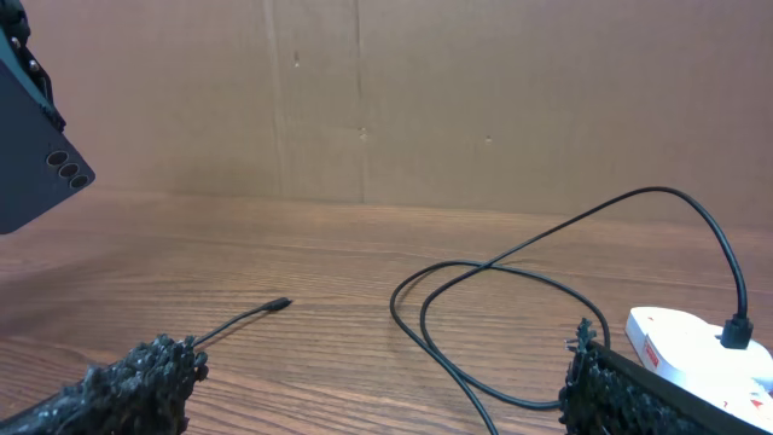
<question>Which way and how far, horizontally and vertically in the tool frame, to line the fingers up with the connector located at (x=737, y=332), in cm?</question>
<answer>23.6 centimeters to the right and 10.8 centimeters down</answer>
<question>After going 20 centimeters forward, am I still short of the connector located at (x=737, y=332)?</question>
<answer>nope</answer>
